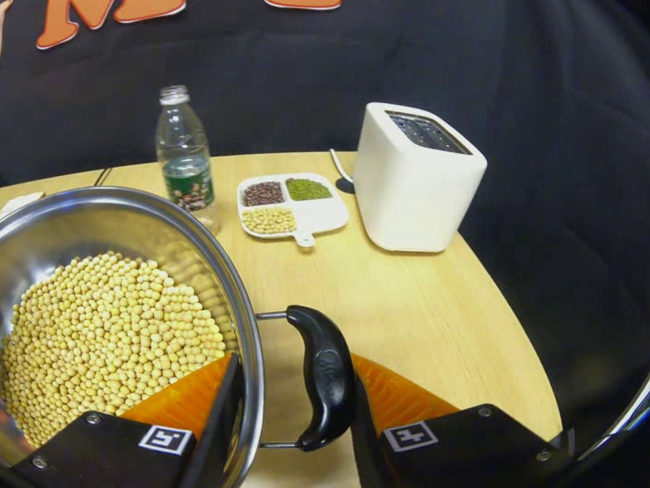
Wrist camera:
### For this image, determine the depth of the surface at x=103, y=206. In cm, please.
17.3 centimeters

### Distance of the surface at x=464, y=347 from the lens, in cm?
26.8 centimeters

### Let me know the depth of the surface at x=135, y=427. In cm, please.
5.7 centimeters

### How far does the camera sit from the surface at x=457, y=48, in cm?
48.7 centimeters

